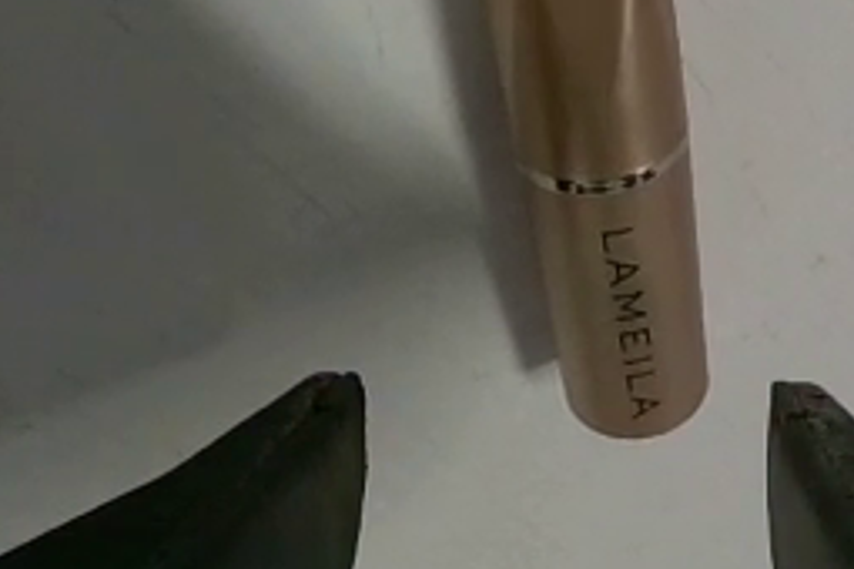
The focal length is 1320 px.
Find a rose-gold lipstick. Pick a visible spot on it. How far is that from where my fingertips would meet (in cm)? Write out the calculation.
Where the fingertips would meet: at (560, 408), depth ≈ 14.9 cm
Rose-gold lipstick: at (594, 148), depth ≈ 14.7 cm
Forward = object depth - fingertip depth = 14.7 - 14.9 = -0.2 cm
Right of the fingertips ≈ 0.4 cm
Down from the fingertips ≈ -2.9 cm
Straight-line distance = √(forward² + right² + down²) = √((-0.2)² + 0.4² + (-2.9)²) = 2.9 cm
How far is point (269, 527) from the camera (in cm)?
10.8
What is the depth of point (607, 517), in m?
0.224
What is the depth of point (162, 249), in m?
0.147
